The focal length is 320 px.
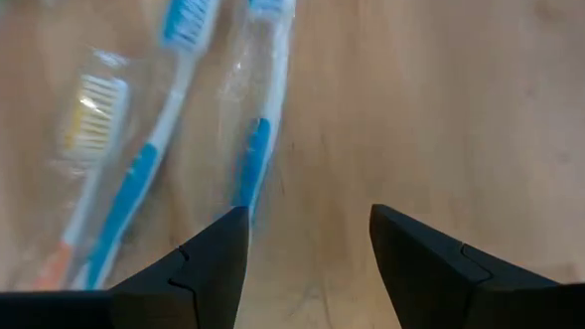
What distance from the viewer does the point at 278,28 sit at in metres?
0.115

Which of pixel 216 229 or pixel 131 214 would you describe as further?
pixel 131 214

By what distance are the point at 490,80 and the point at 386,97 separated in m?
0.036

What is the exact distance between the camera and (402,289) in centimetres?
8.5

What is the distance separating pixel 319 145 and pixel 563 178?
3.39 inches

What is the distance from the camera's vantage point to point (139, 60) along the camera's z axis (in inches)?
4.64

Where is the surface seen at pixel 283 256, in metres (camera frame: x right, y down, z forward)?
(-0.003, 0.035, 0.121)

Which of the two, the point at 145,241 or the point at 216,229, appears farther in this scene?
the point at 145,241

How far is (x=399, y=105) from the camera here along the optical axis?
11.5 cm

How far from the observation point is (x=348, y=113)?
116 mm

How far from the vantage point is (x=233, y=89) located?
11.7 cm

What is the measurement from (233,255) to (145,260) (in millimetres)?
58

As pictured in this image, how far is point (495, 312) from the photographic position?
0.054 metres

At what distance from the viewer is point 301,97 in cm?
11.6

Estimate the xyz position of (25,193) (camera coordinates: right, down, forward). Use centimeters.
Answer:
(-10.5, 1.1, 12.3)

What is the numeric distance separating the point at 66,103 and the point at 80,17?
0.033 metres

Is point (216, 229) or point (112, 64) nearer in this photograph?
point (216, 229)

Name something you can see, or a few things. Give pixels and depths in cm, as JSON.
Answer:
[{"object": "blue-handled wrapped brush", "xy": [257, 140], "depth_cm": 11.6}]
